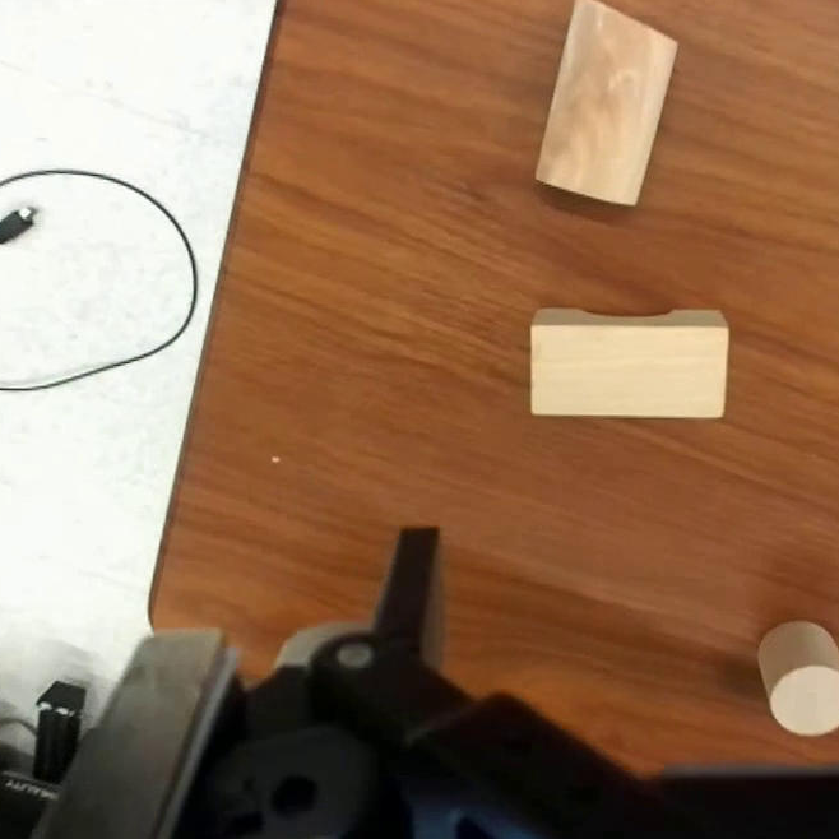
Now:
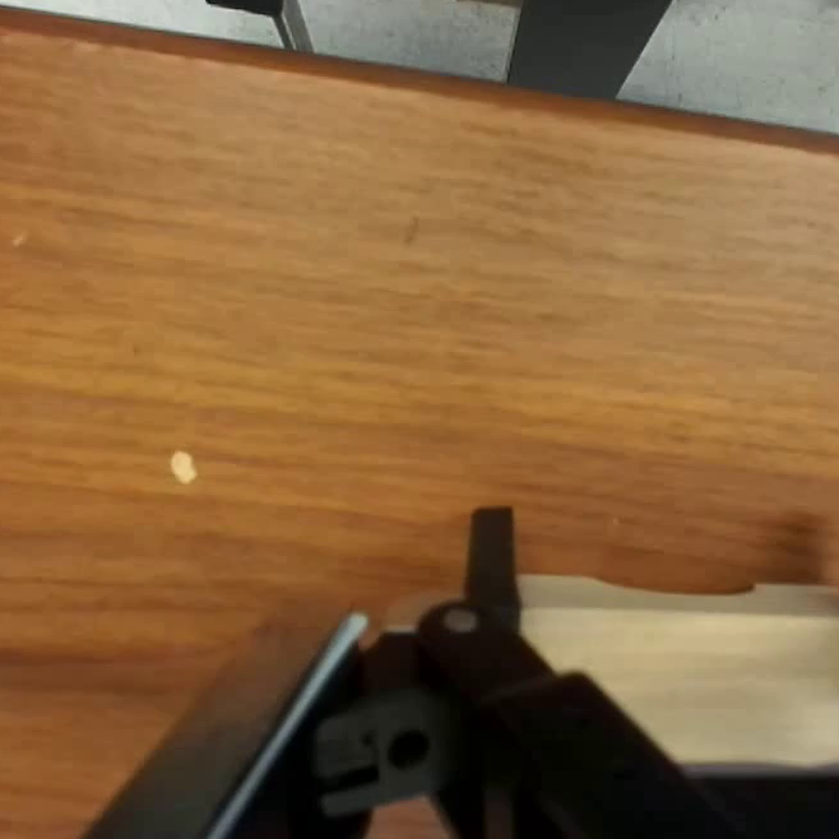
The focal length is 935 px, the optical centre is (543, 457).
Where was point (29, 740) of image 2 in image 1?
[734, 281]
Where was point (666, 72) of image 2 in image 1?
out of view
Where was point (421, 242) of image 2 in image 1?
out of view
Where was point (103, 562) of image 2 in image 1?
[806, 191]
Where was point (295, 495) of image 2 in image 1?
out of view
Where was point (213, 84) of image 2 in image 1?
out of view
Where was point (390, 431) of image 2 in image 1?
out of view
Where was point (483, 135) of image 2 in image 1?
out of view
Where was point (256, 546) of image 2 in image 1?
out of view
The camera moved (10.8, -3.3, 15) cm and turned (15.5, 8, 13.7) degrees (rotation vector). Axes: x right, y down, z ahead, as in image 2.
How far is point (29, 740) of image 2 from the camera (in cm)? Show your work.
Match in image 1: (734, 281)
Lens distortion: small
Corrected for the turn = (734, 281) rotated by (-15.5, -8, -13.7) degrees = (584, 512)
Parallax in x = 584 - 29 = 555 px
Pixels from centre = 584 - 543 = 41 px
Depth = (focal length * move right - pixels from centre * move ahead) / parallax = (935 * 10.8 - 41 * 15) / 555 = (10098 - 615) / 555 = 9483 / 555 = 17.1 cm
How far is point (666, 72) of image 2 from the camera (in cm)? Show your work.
Match in image 1: out of view, so can't triangulate
Depth ~ 98.3 cm
